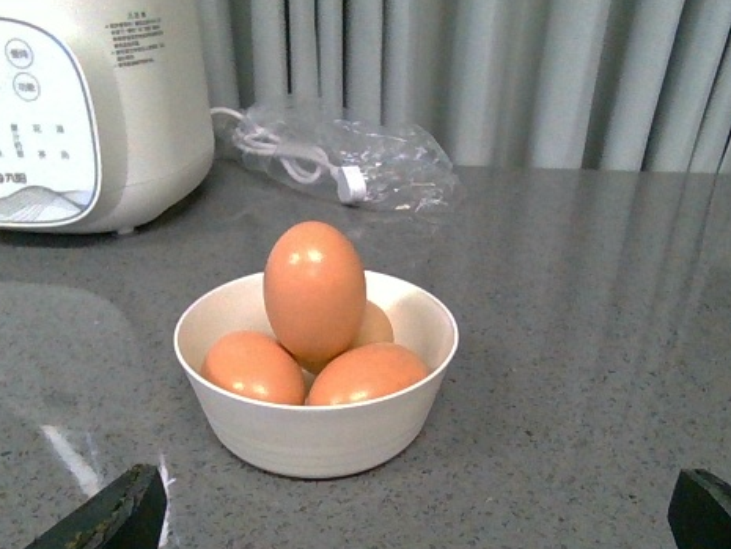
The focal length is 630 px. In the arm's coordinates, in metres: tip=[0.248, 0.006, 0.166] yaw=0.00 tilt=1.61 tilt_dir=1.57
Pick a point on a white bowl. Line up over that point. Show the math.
White bowl: at (286, 439)
Going straight down, the gripper lands: below the image
Error right in the image ≈ -0.034 m
Error up in the image ≈ 0.109 m
Image right, in the arm's axes = (cos(yaw), sin(yaw)) = (cos(0.00), sin(0.00)) = (1.000, 0.000)
Image up, in the arm's axes = (-sin(yaw), cos(yaw)) = (0.000, 1.000)
Move = error right × image right + error up × image up = -0.034 × (1.000, 0.000) + 0.109 × (0.000, 1.000) = (-0.034, 0.109) m
Goal = tip + move = (0.248, 0.006) + (-0.034, 0.109) = (0.214, 0.115) m
Length of the move = √((-0.034)² + 0.109²) = 0.114 m
Lined up already (within 0.02 m)? 0.114 ≥ 0.02, so no
